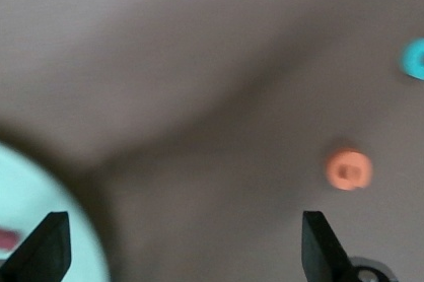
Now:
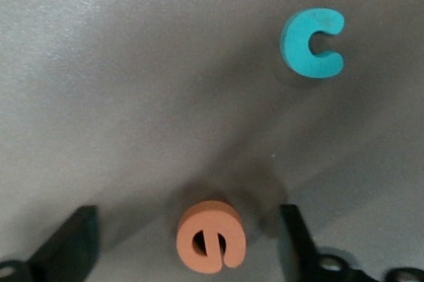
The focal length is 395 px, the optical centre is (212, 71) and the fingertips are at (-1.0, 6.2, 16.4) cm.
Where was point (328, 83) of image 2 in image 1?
out of view
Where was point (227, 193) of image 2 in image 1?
[360, 144]
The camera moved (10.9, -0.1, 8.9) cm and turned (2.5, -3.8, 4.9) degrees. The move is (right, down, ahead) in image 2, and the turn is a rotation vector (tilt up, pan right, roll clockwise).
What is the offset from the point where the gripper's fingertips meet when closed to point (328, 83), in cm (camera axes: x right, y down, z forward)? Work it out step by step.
Match in image 1: out of view, so can't triangulate
Depth by eye ~ 14.5 cm
Right of the camera = (x - centre x) * depth / focal length = (328 - 212) * 14.5 / 395 = 4.3 cm
Down from the camera = (y - centre y) * depth / focal length = (83 - 71) * 14.5 / 395 = 0.4 cm
Offset = (right, down, depth) - fingertips = (4.3, 0.4, 14.5) - (-1.0, 6.2, 16.4) = (5.3, -5.8, -1.9) cm
Between the fingers? no
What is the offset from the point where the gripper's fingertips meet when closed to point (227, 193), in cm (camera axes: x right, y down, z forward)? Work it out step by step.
Match in image 1: (360, 144)
Lens distortion: small
Corrected for the turn = (360, 144) rotated by (-2.5, 3.8, -4.9) degrees = (399, 150)
Parallax in x = 399 - 227 = 172 px
Pixels from centre = 399 - 212 = 187 px
Depth = (focal length * move right - pixels from centre * move ahead) / parallax = (395 * 10.9 - 187 * 8.9) / 172 = (4305.5 - 1664.3) / 172 = 2641.2 / 172 = 15.4 cm
Right of the camera = (x - centre x) * depth / focal length = (227 - 212) * 15.4 / 395 = 0.6 cm
Down from the camera = (y - centre y) * depth / focal length = (193 - 71) * 15.4 / 395 = 4.8 cm
Offset = (right, down, depth) - fingertips = (0.6, 4.8, 15.4) - (-1.0, 6.2, 16.4) = (1.6, -1.4, -1.0) cm
Between the fingers? maybe
